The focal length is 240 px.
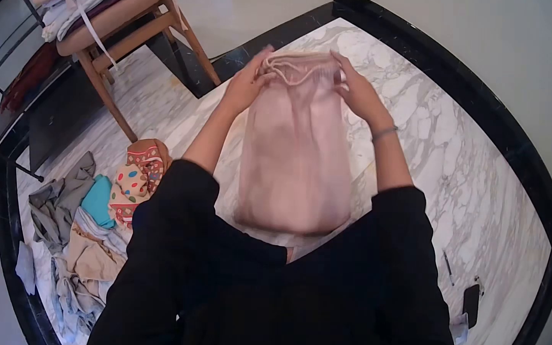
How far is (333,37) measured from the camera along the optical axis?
97.9cm

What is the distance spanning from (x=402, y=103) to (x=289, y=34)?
1.984 ft

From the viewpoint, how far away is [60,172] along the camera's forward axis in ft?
2.352

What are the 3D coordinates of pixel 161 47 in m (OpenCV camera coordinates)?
(-0.598, -0.660, 1.015)

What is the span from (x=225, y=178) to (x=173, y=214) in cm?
39.1

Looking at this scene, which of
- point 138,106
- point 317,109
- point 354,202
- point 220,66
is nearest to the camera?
point 317,109

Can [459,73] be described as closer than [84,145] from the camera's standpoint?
No

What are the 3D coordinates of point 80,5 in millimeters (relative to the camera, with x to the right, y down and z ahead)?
(-466, -403, 308)

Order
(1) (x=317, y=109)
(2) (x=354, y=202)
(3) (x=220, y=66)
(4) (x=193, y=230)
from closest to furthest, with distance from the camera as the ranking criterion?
1. (4) (x=193, y=230)
2. (1) (x=317, y=109)
3. (2) (x=354, y=202)
4. (3) (x=220, y=66)

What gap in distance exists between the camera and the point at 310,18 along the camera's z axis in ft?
3.438

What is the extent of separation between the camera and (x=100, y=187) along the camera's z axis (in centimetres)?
65.9

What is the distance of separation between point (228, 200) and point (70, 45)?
2.150 ft

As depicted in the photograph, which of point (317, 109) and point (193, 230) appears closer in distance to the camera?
point (193, 230)

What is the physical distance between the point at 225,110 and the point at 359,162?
19.60 inches

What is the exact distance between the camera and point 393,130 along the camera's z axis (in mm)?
380

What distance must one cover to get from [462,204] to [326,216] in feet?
1.875

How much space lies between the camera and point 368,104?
0.391 meters

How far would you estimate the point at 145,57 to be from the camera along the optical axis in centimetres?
96.1

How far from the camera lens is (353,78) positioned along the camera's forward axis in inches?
16.11

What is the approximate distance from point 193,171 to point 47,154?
3.312 feet

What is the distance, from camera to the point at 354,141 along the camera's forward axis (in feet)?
2.511

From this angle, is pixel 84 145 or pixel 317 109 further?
pixel 84 145

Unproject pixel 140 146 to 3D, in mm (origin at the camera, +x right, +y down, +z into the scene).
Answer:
(-485, -88, 745)
